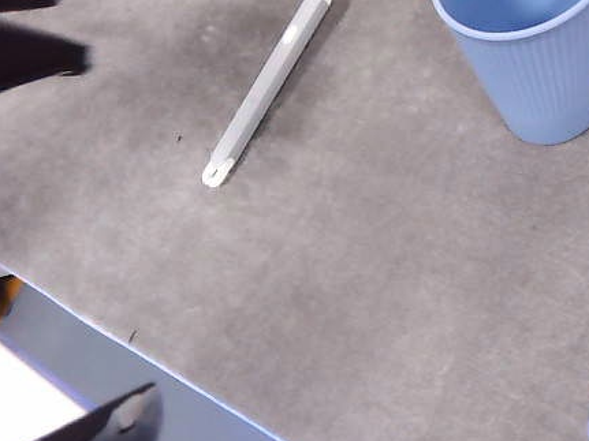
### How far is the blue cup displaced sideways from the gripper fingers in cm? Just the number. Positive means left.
-7.2

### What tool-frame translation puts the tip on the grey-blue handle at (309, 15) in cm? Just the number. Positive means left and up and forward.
5.1, 9.0, 38.3

